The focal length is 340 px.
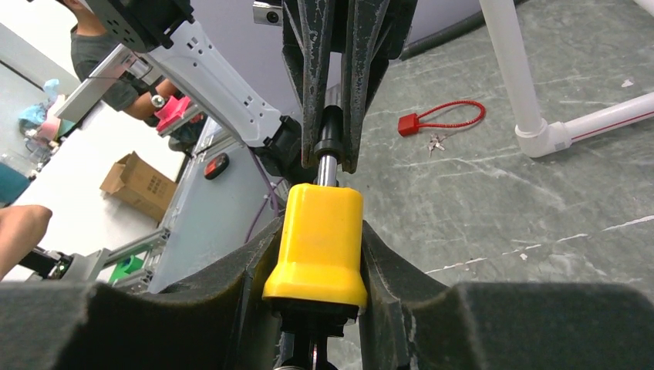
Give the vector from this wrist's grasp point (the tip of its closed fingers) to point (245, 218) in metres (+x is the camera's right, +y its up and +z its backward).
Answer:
(-0.179, -0.056, -0.560)

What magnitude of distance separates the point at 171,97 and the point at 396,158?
4.065 ft

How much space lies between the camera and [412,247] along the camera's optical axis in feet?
1.461

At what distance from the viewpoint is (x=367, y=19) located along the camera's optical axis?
0.113 metres

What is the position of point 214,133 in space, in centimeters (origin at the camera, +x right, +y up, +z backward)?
(-40.8, 17.0, -114.5)

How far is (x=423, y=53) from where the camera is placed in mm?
703

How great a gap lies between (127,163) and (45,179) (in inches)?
20.58

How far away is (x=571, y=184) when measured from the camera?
1.233 ft

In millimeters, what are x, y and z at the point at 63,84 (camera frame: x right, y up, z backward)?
(-2251, 828, -2765)

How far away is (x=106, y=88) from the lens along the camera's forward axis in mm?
906

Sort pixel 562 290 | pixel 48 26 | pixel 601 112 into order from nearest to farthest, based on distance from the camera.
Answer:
pixel 562 290 < pixel 601 112 < pixel 48 26

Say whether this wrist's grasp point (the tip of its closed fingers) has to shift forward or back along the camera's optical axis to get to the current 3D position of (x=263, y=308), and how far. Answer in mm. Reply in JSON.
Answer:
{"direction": "back", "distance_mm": 51}

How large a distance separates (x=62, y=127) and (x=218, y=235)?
281.4cm

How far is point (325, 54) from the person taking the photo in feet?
0.376

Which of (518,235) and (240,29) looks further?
(240,29)

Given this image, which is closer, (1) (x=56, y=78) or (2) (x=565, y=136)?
(2) (x=565, y=136)

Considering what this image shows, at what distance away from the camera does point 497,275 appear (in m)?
0.363

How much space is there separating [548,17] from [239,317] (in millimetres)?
686

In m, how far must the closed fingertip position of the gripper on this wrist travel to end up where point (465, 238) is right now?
0.314

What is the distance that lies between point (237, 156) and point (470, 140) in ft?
2.063

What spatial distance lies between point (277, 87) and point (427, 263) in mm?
605

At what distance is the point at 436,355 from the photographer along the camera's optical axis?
0.044m

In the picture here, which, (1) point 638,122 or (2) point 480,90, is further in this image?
(2) point 480,90

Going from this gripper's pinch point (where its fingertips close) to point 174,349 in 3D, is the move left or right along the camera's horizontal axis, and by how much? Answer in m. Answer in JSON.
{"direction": "left", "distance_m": 0.019}

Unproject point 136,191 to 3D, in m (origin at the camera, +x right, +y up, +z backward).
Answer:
(-1.521, -0.063, -2.578)

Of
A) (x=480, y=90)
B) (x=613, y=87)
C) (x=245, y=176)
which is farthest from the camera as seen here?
(x=245, y=176)

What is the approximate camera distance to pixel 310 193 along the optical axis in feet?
0.332
